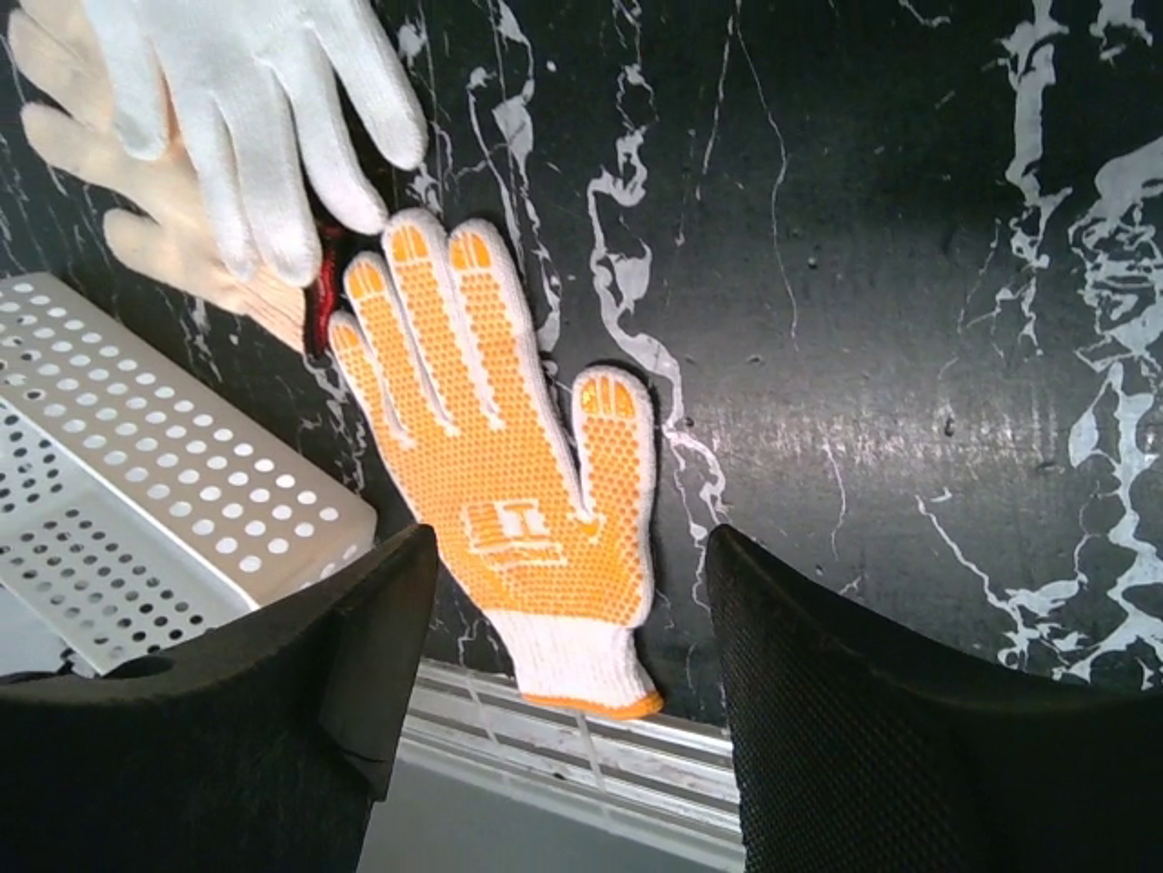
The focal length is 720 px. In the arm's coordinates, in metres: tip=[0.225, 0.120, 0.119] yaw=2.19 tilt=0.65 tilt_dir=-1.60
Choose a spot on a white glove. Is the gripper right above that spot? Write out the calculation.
White glove: at (244, 64)
Going straight down, the gripper lands at: (746, 371)
Error right in the picture ~ -0.200 m
Error up in the picture ~ 0.087 m
Picture right, in the arm's axes = (cos(yaw), sin(yaw)) = (cos(2.19), sin(2.19)) = (-0.580, 0.814)
Picture up, in the arm's axes = (-sin(yaw), cos(yaw)) = (-0.814, -0.580)
Move = error right * picture right + error up * picture up = -0.200 * (-0.580, 0.814) + 0.087 * (-0.814, -0.580) = (0.045, -0.213) m
Target = tip + move = (0.225, 0.120) + (0.045, -0.213) = (0.270, -0.093) m
Distance to move = sqrt(0.045**2 + (-0.213)**2) = 0.218 m
Lined up (within 0.02 m)? 0.218 >= 0.02, so no
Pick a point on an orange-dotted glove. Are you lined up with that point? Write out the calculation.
Orange-dotted glove: at (542, 541)
Going straight down, the gripper lands at: (746, 371)
Error right in the picture ~ -0.078 m
Error up in the picture ~ -0.093 m
Picture right, in the arm's axes = (cos(yaw), sin(yaw)) = (cos(2.19), sin(2.19)) = (-0.580, 0.814)
Picture up, in the arm's axes = (-sin(yaw), cos(yaw)) = (-0.814, -0.580)
Move = error right * picture right + error up * picture up = -0.078 * (-0.580, 0.814) + (-0.093) * (-0.814, -0.580) = (0.121, -0.010) m
Target = tip + move = (0.225, 0.120) + (0.121, -0.010) = (0.346, 0.110) m
Distance to move = sqrt(0.121**2 + (-0.010)**2) = 0.121 m
Lined up (within 0.02 m)? 0.121 >= 0.02, so no
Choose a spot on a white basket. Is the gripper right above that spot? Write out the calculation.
White basket: at (159, 517)
Going straight down, the gripper lands at: (746, 371)
Error right in the picture ~ -0.229 m
Error up in the picture ~ -0.091 m
Picture right, in the arm's axes = (cos(yaw), sin(yaw)) = (cos(2.19), sin(2.19)) = (-0.580, 0.814)
Picture up, in the arm's axes = (-sin(yaw), cos(yaw)) = (-0.814, -0.580)
Move = error right * picture right + error up * picture up = -0.229 * (-0.580, 0.814) + (-0.091) * (-0.814, -0.580) = (0.207, -0.134) m
Target = tip + move = (0.225, 0.120) + (0.207, -0.134) = (0.432, -0.014) m
Distance to move = sqrt(0.207**2 + (-0.134)**2) = 0.247 m
Lined up (within 0.02 m)? 0.247 >= 0.02, so no
